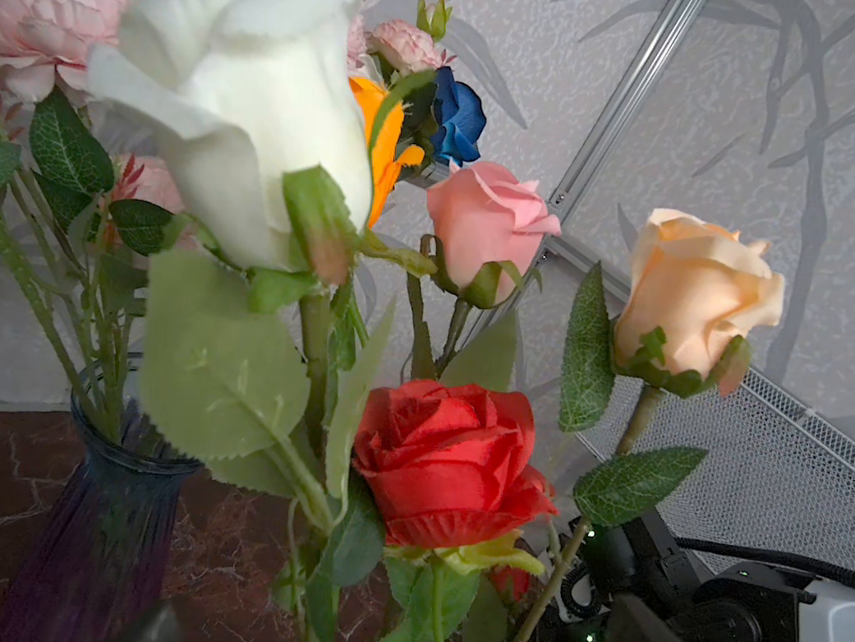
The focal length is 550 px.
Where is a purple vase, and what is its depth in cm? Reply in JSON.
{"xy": [98, 532], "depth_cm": 35.6}
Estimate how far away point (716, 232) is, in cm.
18.1
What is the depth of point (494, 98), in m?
0.730
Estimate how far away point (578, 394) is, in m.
0.202
